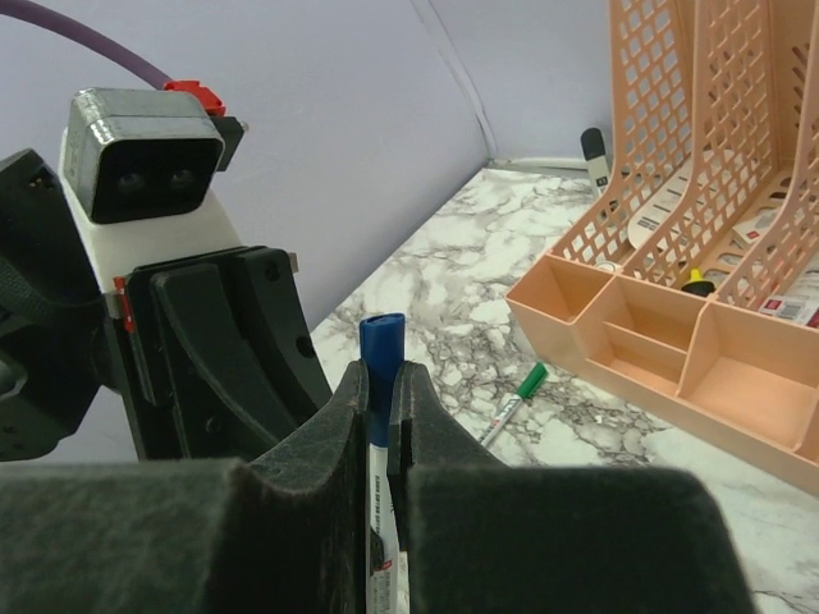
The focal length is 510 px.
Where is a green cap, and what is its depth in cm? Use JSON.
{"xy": [539, 374], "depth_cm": 49.4}
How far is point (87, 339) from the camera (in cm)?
23.6
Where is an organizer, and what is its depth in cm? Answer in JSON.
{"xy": [714, 77], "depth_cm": 41.6}
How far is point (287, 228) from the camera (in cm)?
74.9
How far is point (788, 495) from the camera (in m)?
0.332
